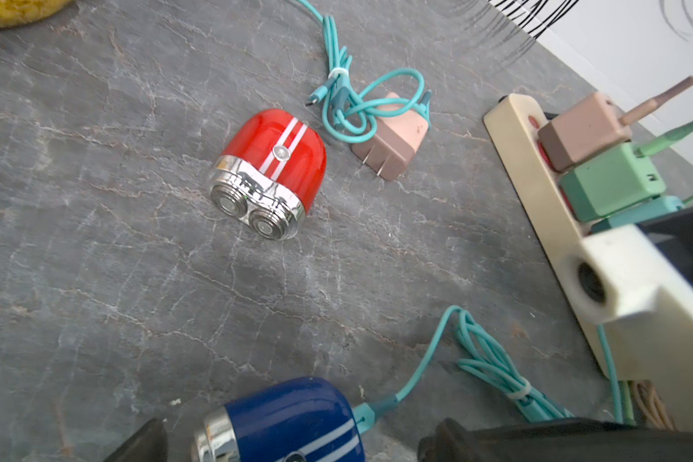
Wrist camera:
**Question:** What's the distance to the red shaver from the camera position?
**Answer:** 15.9 cm

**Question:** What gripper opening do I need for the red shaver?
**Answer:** 5.3 cm

